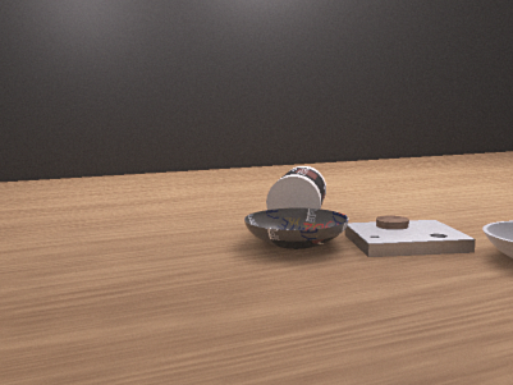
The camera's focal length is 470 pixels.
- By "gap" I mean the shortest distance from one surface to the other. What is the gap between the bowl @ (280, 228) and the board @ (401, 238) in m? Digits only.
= 0.009
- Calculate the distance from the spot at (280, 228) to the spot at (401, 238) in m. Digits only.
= 0.121
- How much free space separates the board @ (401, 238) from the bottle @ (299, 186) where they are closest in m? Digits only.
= 0.032
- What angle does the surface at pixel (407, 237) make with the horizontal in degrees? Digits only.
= 2
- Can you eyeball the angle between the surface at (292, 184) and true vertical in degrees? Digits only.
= 1
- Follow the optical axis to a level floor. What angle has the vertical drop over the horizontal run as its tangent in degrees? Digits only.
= 9
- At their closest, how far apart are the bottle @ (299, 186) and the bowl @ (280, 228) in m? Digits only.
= 0.006
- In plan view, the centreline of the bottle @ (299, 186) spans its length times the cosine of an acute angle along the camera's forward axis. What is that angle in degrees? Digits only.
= 12
